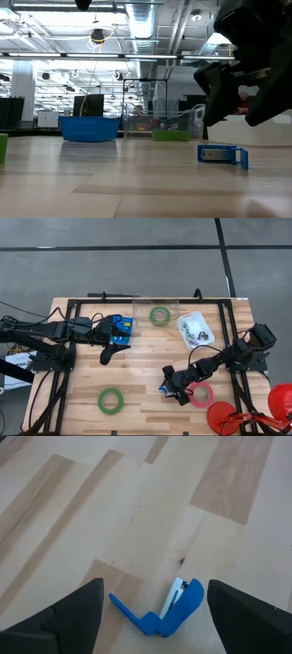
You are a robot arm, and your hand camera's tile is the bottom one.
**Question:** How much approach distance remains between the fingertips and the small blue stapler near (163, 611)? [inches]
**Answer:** 0.7 inches

